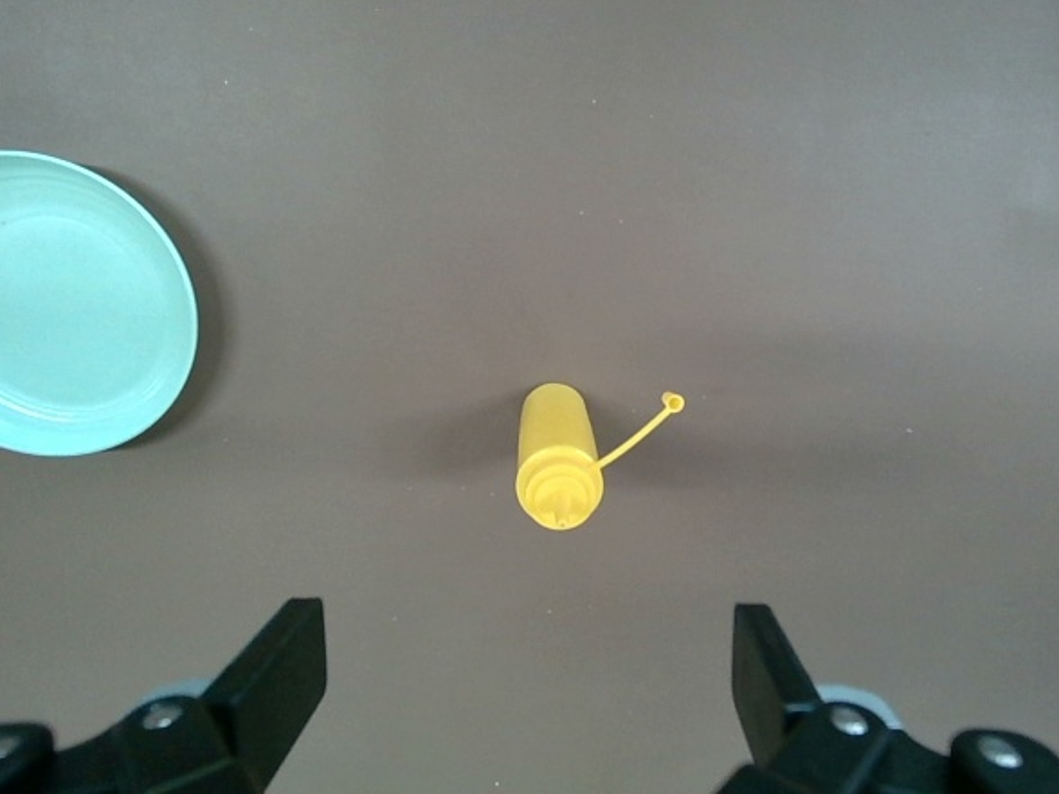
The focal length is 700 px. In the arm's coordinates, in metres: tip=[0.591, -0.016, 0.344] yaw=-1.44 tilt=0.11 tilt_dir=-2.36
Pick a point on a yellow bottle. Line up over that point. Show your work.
Yellow bottle: at (553, 463)
Going straight down, the gripper lands at: (527, 350)
Error right in the picture ≈ 0.013 m
Error up in the picture ≈ -0.034 m
Picture right, in the arm's axes = (cos(yaw), sin(yaw)) = (cos(-1.44), sin(-1.44)) = (0.130, -0.991)
Picture up, in the arm's axes = (-sin(yaw), cos(yaw)) = (0.991, 0.130)
Move = error right · picture right + error up · picture up = 0.013 · (0.130, -0.991) + (-0.034) · (0.991, 0.130) = (-0.032, -0.017) m
New position = tip + move = (0.591, -0.016) + (-0.032, -0.017) = (0.559, -0.033) m
Length of the move = √((-0.032)² + (-0.017)²) = 0.036 m
Lined up before moving (within 0.02 m)? 0.036 ≥ 0.02, so no
